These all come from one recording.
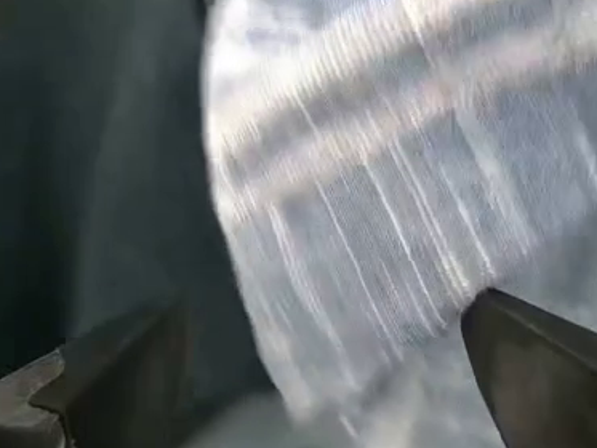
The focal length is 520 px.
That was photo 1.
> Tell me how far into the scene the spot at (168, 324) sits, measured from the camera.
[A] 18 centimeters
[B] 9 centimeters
B
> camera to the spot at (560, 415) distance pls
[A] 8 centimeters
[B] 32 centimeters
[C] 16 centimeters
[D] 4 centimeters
A
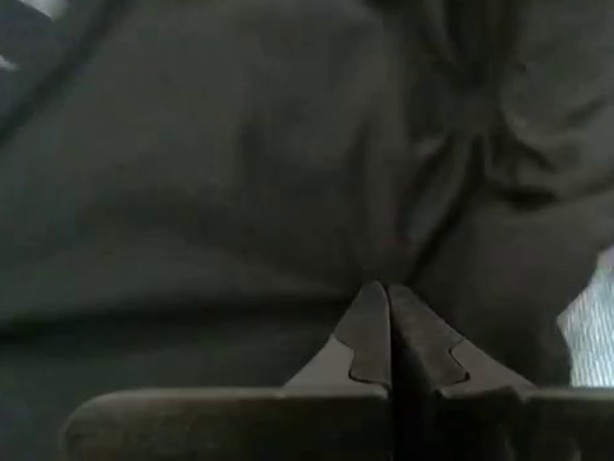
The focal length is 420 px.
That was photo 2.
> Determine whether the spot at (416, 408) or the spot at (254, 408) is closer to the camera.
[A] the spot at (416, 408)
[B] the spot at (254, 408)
B
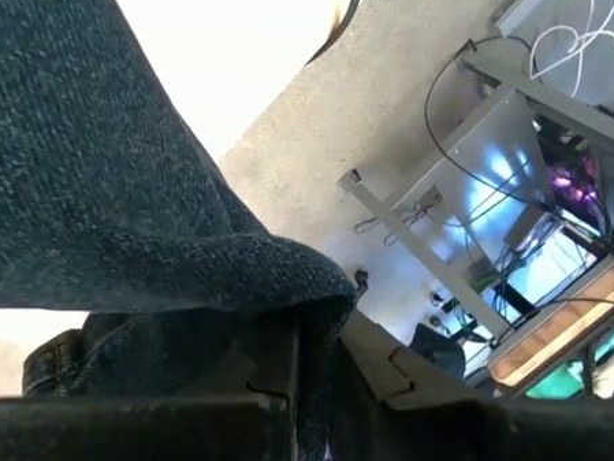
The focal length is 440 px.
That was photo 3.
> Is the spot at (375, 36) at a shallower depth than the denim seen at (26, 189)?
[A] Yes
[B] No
B
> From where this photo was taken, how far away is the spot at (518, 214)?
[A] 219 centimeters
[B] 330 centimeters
A
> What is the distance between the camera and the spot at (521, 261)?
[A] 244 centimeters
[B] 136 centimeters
A
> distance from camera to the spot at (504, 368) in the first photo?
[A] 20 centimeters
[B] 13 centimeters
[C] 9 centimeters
C
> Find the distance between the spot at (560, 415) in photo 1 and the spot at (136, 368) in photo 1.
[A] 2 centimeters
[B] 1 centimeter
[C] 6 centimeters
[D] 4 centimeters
C
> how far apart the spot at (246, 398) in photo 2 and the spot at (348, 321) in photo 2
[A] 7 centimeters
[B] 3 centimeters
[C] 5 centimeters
C
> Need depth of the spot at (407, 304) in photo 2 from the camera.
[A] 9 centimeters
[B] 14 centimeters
A
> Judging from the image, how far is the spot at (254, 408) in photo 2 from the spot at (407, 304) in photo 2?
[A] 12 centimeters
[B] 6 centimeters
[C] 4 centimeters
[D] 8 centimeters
B
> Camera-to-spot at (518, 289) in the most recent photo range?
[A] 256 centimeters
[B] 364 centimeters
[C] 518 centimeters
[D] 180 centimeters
A
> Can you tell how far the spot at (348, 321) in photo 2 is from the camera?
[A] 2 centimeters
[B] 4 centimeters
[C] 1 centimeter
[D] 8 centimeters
D
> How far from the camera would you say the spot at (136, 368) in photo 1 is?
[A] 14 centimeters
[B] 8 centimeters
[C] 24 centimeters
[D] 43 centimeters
B
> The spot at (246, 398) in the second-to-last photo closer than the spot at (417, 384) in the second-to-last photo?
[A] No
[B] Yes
B
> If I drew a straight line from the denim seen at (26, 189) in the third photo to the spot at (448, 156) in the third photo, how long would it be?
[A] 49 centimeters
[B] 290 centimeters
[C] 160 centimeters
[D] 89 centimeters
C
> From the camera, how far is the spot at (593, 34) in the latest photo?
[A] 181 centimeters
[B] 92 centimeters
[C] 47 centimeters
A
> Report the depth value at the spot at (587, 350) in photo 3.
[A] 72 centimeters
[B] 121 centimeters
B
